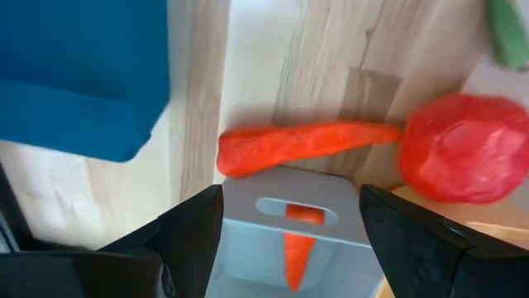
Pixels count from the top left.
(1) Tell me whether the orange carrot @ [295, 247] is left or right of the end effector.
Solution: Right.
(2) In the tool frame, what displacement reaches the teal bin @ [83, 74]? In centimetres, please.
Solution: The gripper should go 16.5 centimetres left, 4.0 centimetres up and 13.4 centimetres forward.
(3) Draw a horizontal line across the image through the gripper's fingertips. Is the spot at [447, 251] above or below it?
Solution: In the image, the spot at [447, 251] is below the gripper's fingertips.
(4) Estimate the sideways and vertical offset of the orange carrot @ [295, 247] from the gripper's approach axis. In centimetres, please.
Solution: You'd move 1.7 centimetres right and 12.0 centimetres down.
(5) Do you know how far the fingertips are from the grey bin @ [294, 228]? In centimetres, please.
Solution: Around 7.6 centimetres to the grey bin @ [294, 228].
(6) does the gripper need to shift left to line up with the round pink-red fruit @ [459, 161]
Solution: nope
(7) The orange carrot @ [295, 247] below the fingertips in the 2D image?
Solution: Yep.
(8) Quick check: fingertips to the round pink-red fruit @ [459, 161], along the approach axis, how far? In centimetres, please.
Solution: 5.8 centimetres or so.
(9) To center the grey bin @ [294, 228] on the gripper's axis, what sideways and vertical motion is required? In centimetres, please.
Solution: Shift 0.8 centimetres right and 5.3 centimetres down.
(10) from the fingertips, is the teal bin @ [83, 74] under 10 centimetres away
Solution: nope
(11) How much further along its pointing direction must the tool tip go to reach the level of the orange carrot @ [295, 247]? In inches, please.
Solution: 4.5 inches ahead.
